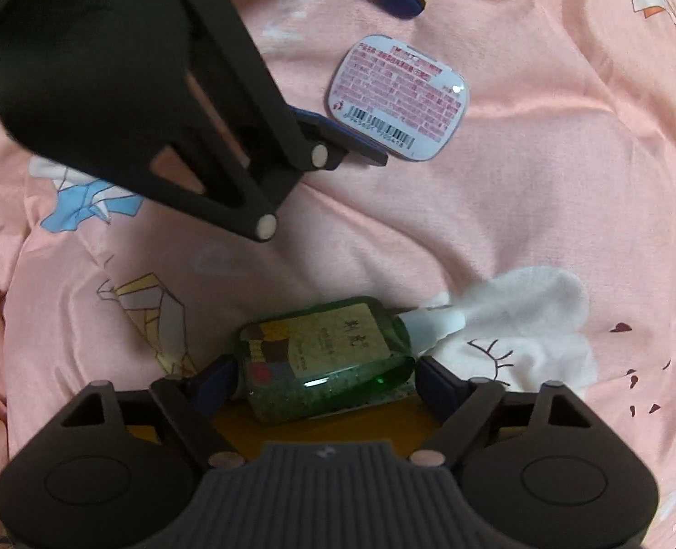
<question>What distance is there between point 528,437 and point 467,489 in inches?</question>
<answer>0.8</answer>
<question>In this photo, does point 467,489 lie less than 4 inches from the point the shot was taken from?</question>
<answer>Yep</answer>
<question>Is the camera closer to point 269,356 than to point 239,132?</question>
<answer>Nope</answer>
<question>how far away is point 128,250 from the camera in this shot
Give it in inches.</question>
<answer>6.3</answer>
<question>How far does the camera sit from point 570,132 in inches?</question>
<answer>5.3</answer>
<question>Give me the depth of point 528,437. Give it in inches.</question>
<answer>2.2</answer>
